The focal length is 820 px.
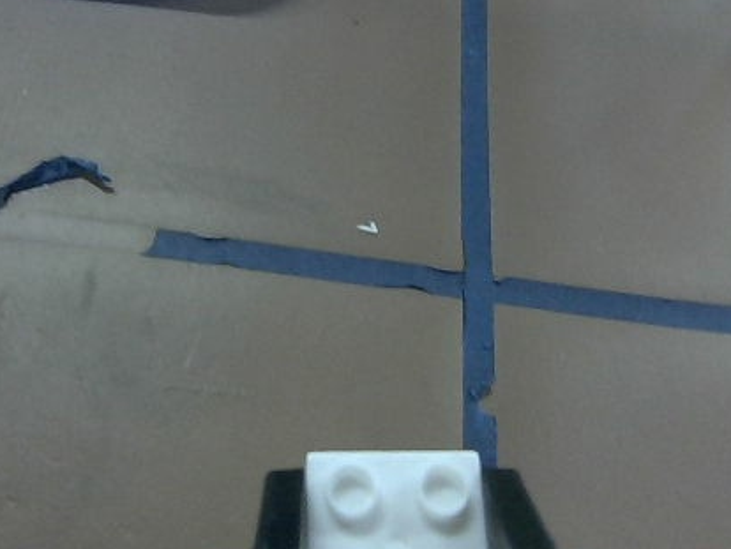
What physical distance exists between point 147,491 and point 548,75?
0.678 feet

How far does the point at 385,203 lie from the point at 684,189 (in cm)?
10.9

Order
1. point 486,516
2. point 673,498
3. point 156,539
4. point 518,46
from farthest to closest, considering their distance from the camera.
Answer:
point 518,46 > point 673,498 > point 156,539 > point 486,516

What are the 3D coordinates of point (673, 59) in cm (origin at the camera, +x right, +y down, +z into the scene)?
(12.3, -8.6, 32.5)

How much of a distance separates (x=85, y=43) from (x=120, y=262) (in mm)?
91

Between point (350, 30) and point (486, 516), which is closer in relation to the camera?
point (486, 516)

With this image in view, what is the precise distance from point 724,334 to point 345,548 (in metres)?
0.18

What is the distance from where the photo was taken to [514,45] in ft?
1.04

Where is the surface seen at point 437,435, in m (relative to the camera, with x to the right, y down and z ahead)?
(0.021, 0.046, 0.240)

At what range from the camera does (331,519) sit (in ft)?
0.47

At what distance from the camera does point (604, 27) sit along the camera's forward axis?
32.7 centimetres

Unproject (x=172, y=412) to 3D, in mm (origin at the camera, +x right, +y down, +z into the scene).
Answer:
(-55, 39, 232)

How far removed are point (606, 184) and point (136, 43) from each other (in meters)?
0.18

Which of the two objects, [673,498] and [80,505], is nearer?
[80,505]

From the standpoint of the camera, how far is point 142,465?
0.22 metres

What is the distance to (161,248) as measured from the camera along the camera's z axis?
254 mm

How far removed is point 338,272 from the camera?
0.26 m

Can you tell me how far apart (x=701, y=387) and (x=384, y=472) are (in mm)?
150

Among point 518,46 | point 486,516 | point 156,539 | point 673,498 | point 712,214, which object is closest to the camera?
point 486,516

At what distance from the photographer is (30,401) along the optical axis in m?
0.23

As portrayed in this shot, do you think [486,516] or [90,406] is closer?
[486,516]

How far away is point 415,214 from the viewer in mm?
274

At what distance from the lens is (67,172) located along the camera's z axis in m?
0.26
